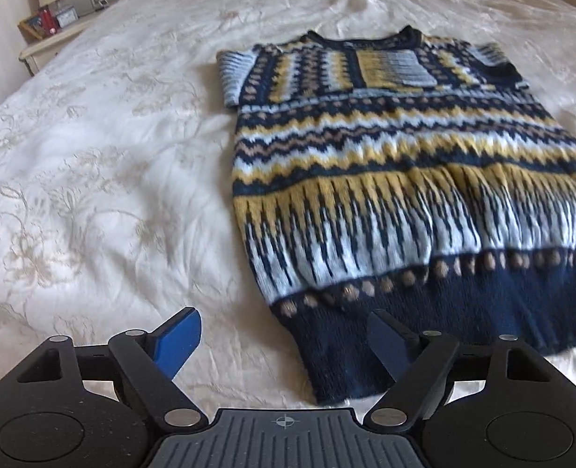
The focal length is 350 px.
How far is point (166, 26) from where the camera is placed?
2.075 feet

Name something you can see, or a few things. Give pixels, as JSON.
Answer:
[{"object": "dark hem band", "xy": [452, 297]}]

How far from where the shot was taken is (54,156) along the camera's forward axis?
1.101 ft

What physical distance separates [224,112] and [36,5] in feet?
6.17

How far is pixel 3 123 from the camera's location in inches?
16.23

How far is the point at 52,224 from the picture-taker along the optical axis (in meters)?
0.26

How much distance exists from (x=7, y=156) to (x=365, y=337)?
1.587 feet

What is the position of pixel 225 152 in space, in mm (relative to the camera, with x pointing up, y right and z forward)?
(77, -58, 320)

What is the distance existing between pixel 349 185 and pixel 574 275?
21.3cm

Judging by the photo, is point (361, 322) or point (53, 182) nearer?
point (361, 322)

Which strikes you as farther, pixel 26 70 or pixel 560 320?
pixel 26 70

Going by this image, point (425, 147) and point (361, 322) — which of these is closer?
point (361, 322)

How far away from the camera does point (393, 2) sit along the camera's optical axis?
24.75 inches

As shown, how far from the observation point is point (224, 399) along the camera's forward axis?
0.20 meters

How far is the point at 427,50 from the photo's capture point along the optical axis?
44.0 cm

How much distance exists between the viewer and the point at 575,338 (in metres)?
0.19

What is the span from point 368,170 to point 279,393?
0.592 feet

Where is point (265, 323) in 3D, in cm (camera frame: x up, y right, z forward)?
(-6.0, -1.5, 22.9)
